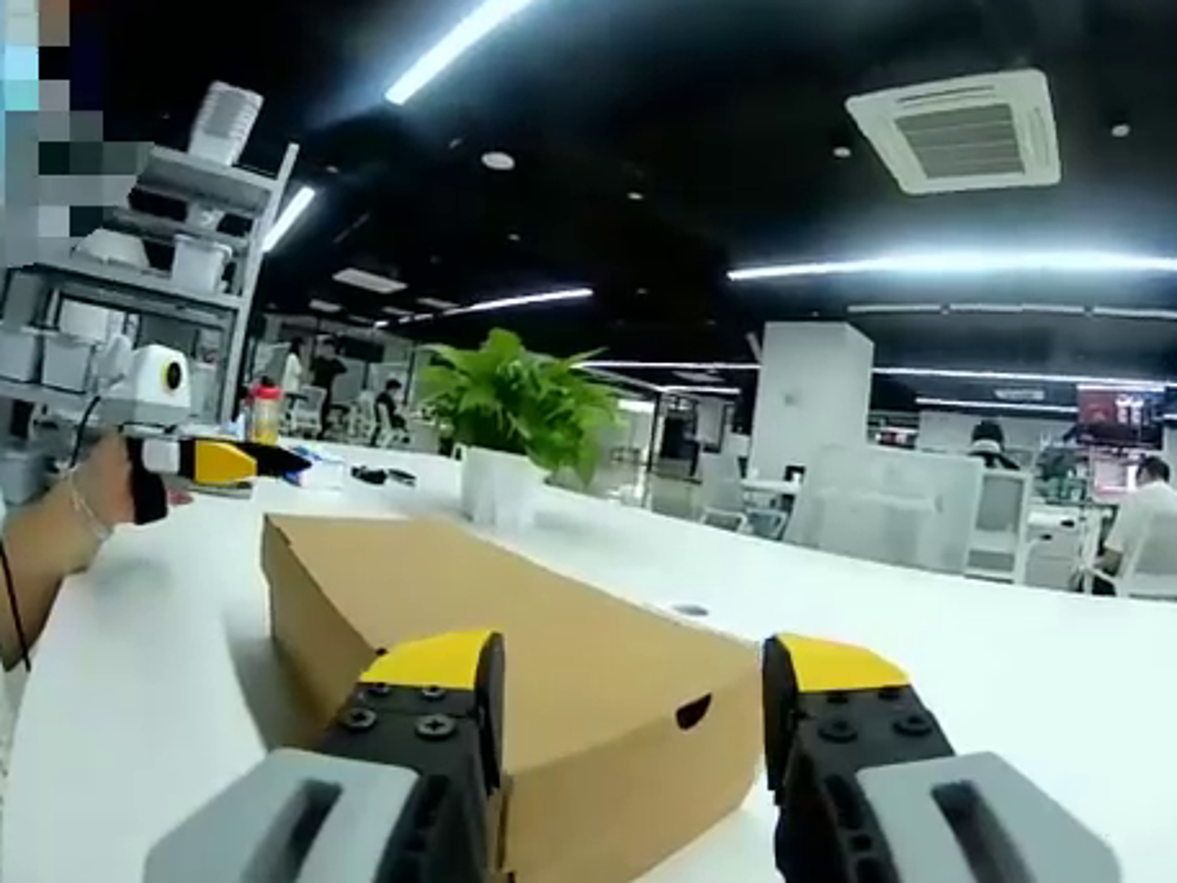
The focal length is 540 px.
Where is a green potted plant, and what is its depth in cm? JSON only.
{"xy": [526, 415], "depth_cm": 87.1}
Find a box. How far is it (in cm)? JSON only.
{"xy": [634, 706], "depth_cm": 15.9}
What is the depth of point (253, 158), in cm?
335.7
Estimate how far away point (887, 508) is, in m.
1.118
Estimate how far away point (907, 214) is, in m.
2.941
